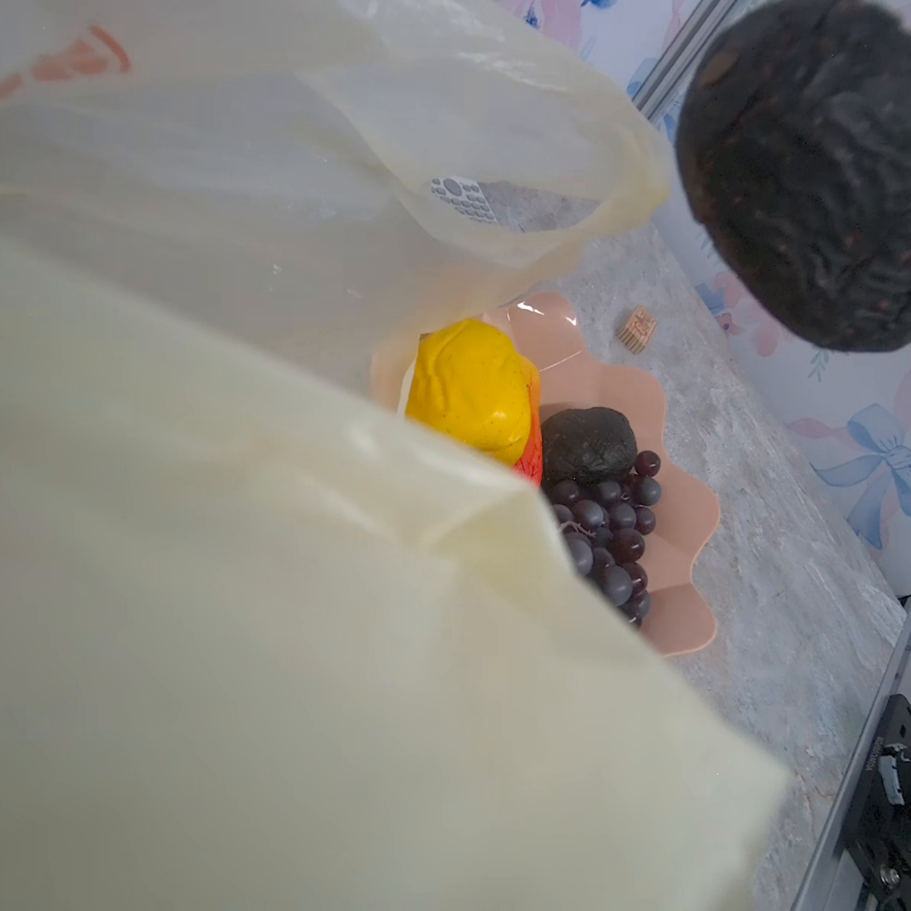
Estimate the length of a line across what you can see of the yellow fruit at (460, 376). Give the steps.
Real span ≈ 6.2 cm
Opposite edges: (417, 356), (530, 410)
Apparent span = sqrt((530 - 417)^2 + (410 - 356)^2) = 125 px
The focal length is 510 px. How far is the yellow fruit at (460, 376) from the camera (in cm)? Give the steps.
Distance from the camera = focal length * real span / apparent span = 510 * 6.2 / 125 = 25.3 cm
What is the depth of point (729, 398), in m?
0.620
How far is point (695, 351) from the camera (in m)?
0.625
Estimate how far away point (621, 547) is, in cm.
27.5
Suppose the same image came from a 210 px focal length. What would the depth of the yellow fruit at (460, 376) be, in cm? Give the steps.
Distance from the camera = focal length * real span / apparent span = 210 * 6.2 / 125 = 10.4 cm
